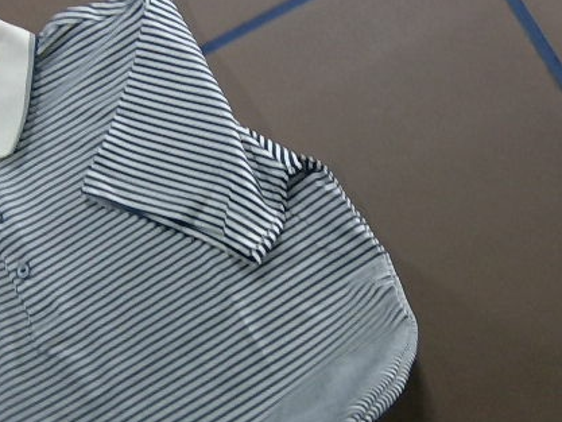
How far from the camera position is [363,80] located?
1.543ft

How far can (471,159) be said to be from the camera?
0.439m

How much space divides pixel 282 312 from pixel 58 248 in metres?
0.184

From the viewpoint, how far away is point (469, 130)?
0.444 metres

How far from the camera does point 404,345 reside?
1.277 ft

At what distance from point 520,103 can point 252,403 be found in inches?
11.21

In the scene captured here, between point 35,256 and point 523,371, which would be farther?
point 35,256

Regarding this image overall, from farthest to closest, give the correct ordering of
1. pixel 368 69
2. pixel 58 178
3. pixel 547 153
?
pixel 58 178, pixel 368 69, pixel 547 153

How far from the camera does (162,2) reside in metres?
0.507

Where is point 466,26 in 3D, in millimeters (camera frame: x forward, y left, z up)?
(461, -139, 138)

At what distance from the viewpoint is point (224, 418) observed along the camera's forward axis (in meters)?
0.435

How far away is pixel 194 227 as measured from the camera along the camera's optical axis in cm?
46.3

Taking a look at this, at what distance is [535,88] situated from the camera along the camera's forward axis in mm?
440

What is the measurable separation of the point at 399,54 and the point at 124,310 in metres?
0.282

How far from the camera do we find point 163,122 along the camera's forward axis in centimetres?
48.3

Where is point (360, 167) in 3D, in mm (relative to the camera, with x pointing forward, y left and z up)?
(456, -59, 32)

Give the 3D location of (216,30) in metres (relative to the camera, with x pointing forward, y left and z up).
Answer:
(0.507, 0.052, 0.146)

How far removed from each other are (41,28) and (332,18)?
0.255 m

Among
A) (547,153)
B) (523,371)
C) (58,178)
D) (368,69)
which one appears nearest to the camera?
(523,371)

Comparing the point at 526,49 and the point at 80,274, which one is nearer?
the point at 526,49

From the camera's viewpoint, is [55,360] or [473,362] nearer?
[473,362]

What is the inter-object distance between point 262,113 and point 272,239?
0.101 m

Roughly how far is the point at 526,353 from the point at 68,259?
34.0cm
